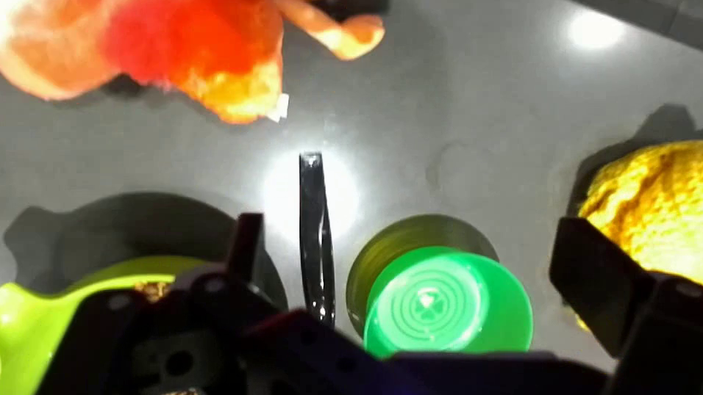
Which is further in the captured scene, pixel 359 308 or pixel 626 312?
pixel 359 308

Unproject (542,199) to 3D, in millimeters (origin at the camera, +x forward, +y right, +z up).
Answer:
(422, 144, -1)

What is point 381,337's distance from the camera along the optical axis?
42.5 centimetres

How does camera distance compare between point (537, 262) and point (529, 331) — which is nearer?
point (529, 331)

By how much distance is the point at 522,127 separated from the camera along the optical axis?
1.327ft

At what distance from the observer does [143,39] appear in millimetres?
273

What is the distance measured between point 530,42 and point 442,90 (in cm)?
7.1

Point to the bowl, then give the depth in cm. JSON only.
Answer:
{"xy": [21, 349], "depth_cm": 30.7}

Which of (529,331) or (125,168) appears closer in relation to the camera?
(125,168)

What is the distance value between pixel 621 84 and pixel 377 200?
0.653 ft

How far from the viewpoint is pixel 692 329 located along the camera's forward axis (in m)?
0.10

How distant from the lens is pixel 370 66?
1.223 ft

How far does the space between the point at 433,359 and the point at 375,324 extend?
1.069 feet

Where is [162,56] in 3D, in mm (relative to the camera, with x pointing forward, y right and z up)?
(277, -100, 75)

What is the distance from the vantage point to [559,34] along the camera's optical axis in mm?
392

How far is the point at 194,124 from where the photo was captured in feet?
1.18

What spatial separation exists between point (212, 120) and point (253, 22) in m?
0.09

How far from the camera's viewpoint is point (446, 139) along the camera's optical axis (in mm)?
396
